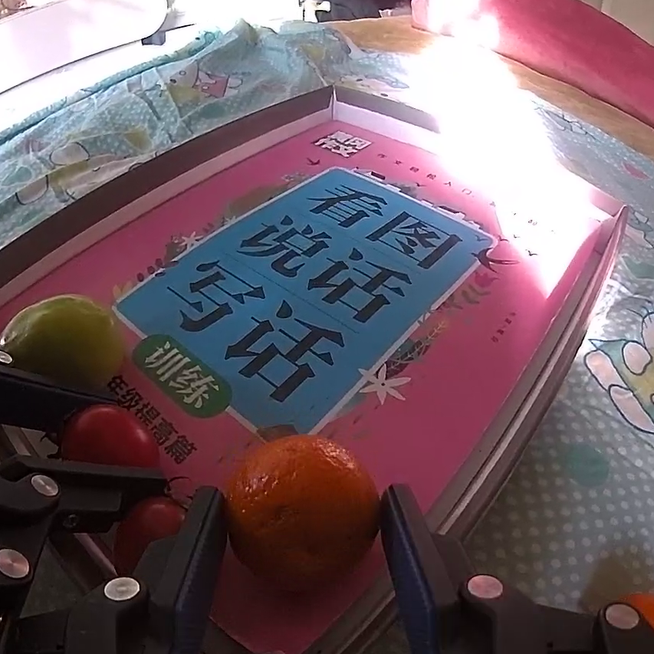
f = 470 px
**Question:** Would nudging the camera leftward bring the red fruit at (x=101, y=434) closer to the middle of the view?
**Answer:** yes

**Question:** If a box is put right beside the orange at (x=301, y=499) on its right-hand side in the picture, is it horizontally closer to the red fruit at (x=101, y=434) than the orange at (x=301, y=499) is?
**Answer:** no

